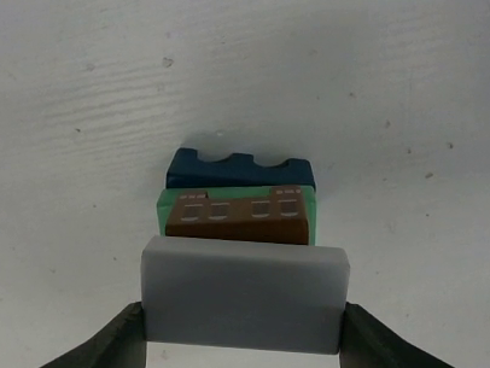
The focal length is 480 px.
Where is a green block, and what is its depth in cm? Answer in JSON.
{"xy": [168, 194], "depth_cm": 17.8}
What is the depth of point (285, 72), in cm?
19.0
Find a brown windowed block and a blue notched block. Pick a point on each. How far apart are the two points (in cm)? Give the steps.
Brown windowed block: at (273, 217), depth ~ 15.6 cm
Blue notched block: at (235, 170), depth ~ 19.0 cm
Difference in the image plane ~ 2.5 cm
Depth difference = 19.0 - 15.6 = 3.4 cm
Straight-line distance = sqrt(difference in the image plane**2 + depth difference**2) = sqrt(2.5**2 + 3.4**2) = 4.2 cm
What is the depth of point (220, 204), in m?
0.166
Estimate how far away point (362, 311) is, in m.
0.129
